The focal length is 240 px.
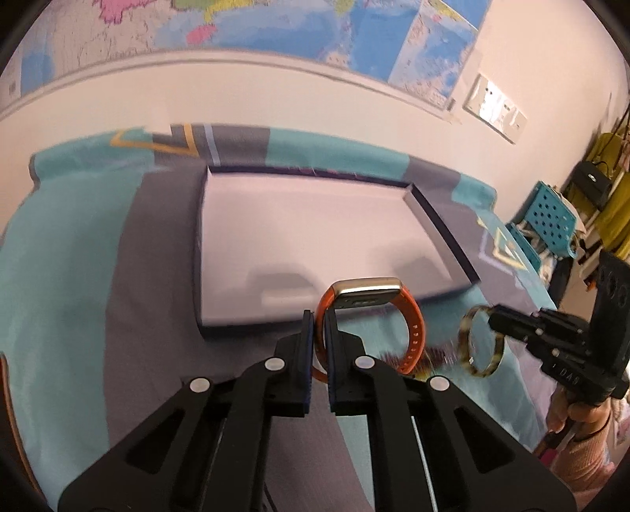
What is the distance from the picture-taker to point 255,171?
0.868 feet

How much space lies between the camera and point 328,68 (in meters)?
0.26

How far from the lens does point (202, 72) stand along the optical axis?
8.77 inches

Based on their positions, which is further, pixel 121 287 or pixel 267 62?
pixel 267 62

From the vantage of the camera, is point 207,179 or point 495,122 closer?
point 207,179

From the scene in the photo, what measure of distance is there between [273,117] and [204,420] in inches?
13.90

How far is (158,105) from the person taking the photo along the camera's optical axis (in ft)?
0.77

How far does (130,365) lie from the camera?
0.12 m

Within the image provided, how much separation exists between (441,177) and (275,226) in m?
0.39

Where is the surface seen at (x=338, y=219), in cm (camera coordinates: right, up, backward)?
(2.6, 4.1, -28.2)

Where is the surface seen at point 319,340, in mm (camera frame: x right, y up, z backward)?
(2, -45, -119)

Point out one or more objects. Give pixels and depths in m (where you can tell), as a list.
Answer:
- tortoiseshell bangle (478, 342)
- wall map (275, 28)
- teal-and-grey cloth (79, 275)
- box (310, 232): 0.255 m
- orange watch (370, 329): 0.202 m

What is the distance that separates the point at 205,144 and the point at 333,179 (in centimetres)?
18.5

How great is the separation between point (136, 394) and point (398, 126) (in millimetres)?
484

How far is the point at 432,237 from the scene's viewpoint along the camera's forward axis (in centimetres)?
31.6

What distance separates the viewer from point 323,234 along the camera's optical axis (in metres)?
0.26

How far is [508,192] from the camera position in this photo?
1.912 ft

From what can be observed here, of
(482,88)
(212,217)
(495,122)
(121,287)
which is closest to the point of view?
(121,287)
